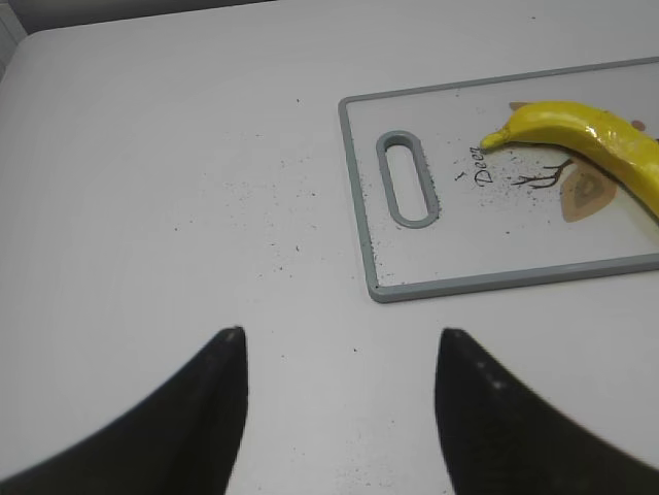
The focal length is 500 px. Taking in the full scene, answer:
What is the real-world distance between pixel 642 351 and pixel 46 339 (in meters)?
0.42

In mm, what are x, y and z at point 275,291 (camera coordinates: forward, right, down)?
(385, -44, 45)

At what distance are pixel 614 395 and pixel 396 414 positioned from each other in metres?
0.14

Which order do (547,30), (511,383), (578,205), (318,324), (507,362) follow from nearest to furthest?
(511,383)
(507,362)
(318,324)
(578,205)
(547,30)

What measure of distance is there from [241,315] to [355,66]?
30.2cm

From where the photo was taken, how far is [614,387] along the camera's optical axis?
0.33 meters

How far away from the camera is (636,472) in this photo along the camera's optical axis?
65 mm

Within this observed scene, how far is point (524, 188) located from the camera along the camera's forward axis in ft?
1.37

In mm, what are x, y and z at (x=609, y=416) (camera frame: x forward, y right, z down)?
(315, 171, 113)

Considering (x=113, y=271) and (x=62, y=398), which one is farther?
(x=113, y=271)

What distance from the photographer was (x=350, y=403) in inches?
13.03

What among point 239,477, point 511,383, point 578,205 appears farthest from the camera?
point 578,205

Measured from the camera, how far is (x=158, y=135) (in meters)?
0.50

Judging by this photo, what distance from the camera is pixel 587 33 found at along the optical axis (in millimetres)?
539

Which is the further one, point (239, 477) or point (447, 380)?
point (239, 477)

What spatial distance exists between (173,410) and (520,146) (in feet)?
1.38

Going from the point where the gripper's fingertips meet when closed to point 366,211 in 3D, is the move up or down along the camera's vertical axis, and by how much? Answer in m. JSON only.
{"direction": "up", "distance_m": 0.049}

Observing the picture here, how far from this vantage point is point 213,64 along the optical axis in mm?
560

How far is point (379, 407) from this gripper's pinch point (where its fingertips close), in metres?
0.23

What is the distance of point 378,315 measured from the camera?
0.37m

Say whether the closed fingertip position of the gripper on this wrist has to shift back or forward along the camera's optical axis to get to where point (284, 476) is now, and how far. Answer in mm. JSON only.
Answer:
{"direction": "forward", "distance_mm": 188}

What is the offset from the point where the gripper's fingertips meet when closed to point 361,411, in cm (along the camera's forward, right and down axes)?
(20.7, 1.7, 8.3)

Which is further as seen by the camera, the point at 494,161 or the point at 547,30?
the point at 547,30

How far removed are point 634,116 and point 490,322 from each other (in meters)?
0.25

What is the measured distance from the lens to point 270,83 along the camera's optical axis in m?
0.53

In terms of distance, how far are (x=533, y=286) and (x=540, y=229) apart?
0.158 feet

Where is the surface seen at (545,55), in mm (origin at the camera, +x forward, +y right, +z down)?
(524, 218, -182)
